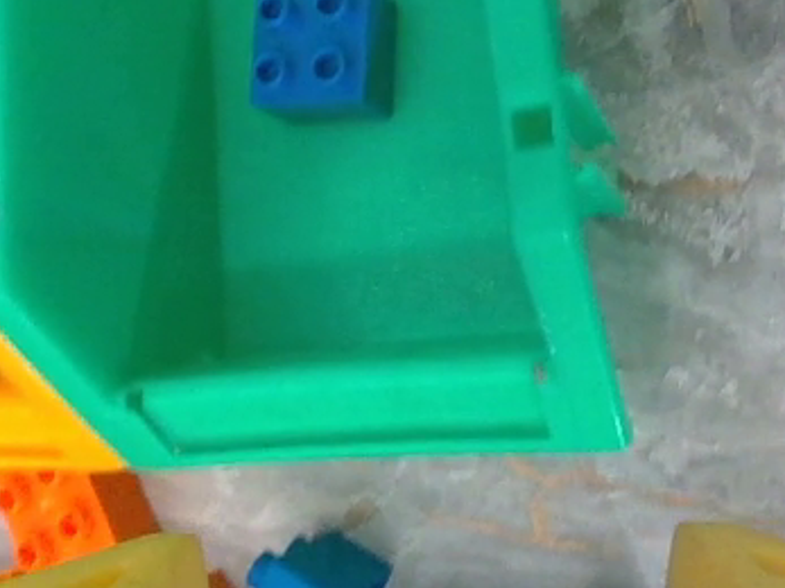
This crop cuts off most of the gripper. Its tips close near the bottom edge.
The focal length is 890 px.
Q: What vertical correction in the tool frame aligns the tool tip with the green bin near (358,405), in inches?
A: Down 1.5 in
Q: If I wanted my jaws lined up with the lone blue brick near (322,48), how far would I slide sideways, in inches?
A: Left 1.0 in
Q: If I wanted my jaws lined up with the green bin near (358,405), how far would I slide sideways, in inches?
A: Left 0.6 in
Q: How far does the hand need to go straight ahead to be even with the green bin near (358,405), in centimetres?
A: 8.3 cm
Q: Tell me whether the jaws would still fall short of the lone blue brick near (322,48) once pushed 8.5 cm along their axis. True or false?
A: True
